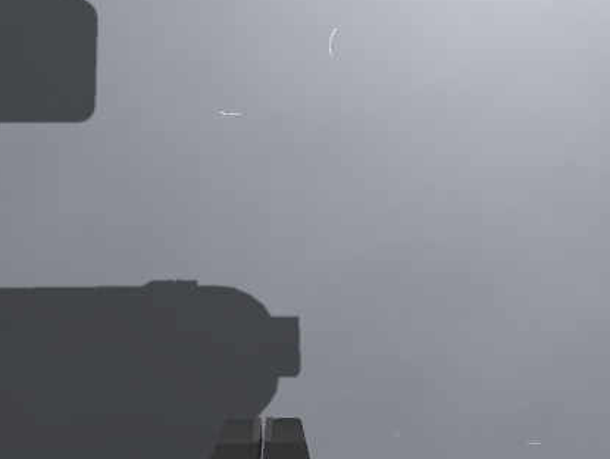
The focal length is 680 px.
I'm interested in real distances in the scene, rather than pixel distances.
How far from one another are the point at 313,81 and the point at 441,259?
78 mm

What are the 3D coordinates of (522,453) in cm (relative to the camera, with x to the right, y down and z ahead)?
(8.9, 9.2, 28.1)

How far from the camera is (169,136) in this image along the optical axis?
22.5 cm

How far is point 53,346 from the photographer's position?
0.27 m

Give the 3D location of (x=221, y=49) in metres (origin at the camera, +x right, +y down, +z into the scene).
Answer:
(-0.026, -0.056, 0.212)

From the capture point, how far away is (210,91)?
21.8 centimetres

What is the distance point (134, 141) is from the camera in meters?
0.23

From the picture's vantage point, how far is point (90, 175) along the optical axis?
9.15 inches

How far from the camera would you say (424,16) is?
0.20m

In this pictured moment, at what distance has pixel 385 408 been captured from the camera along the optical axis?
27.3 centimetres

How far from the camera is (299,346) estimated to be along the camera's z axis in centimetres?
26.1

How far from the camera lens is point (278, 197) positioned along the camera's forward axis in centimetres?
23.4

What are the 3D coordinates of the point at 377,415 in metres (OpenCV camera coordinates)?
(0.029, 0.074, 0.275)

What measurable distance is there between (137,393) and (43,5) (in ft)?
0.49
